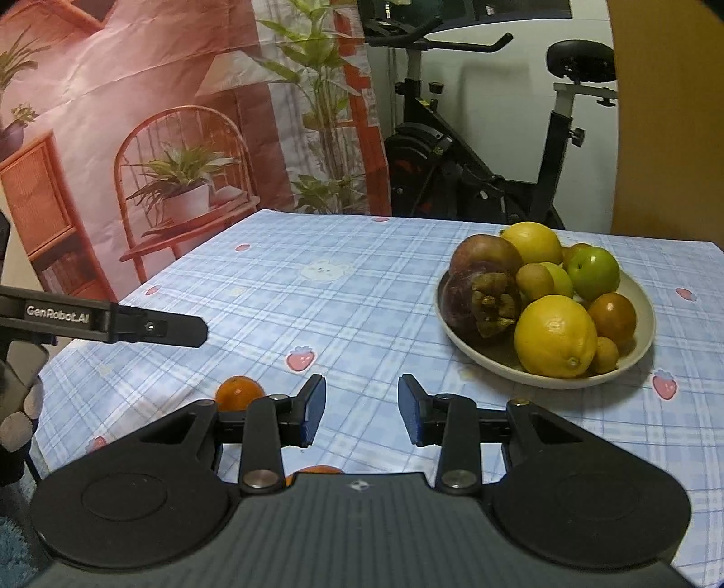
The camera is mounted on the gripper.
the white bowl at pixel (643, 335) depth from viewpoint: 7.3 inches
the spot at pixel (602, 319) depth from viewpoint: 7.4 inches
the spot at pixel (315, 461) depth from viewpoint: 7.3 inches
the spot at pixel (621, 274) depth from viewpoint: 9.4 inches
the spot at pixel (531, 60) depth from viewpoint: 32.7 inches
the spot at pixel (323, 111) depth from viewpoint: 37.5 inches
